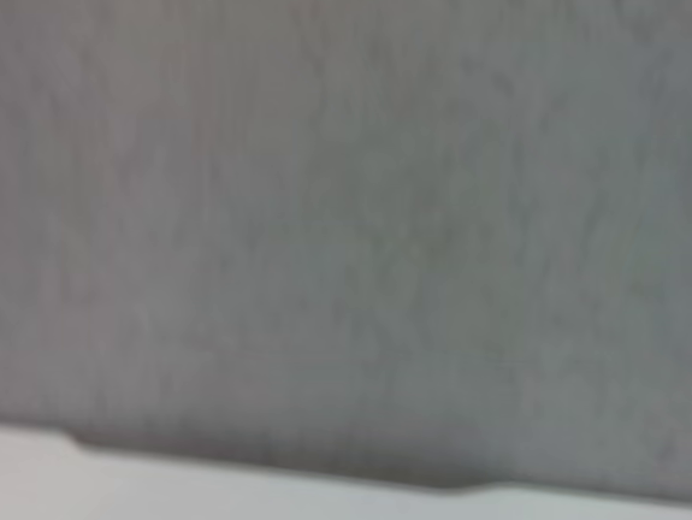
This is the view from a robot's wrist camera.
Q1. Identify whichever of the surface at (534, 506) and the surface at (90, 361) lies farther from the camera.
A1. The surface at (90, 361)

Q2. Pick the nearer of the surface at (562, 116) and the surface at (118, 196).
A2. The surface at (562, 116)

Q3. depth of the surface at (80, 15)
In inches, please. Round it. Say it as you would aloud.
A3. Twenty-three inches

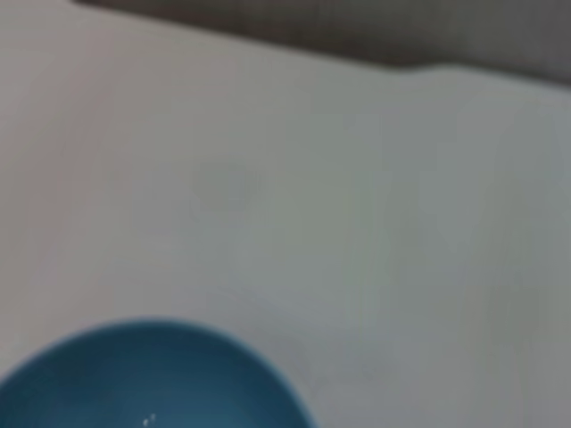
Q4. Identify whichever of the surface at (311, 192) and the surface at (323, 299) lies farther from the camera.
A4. The surface at (311, 192)

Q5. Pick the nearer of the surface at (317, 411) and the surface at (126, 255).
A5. The surface at (317, 411)

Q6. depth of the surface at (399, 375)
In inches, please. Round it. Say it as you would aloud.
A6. Eleven inches

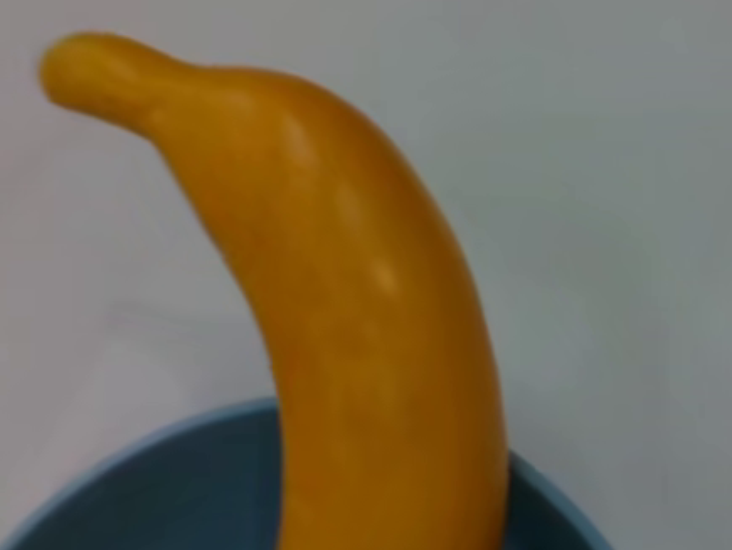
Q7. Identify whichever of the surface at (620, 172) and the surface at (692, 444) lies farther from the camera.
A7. The surface at (620, 172)

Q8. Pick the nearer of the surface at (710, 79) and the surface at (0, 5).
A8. The surface at (710, 79)

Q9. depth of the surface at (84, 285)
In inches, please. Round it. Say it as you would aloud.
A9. Fourteen inches

